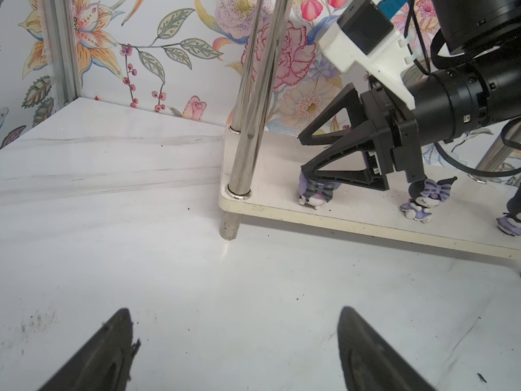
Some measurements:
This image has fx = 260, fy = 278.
Input: Switching this landscape shot to portrait by rotating it 90 degrees to the left, is the black-eared purple figurine at <314, 191> below or above the tiny purple-and-black cartoon figurine at <429, 191>? Return JSON.
Output: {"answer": "below"}
Input: If the image were spun a whole turn in its own plane, would the black-eared purple figurine at <314, 191> lie to the right or left of the tiny purple-and-black cartoon figurine at <429, 191>? Return JSON.
Output: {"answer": "left"}
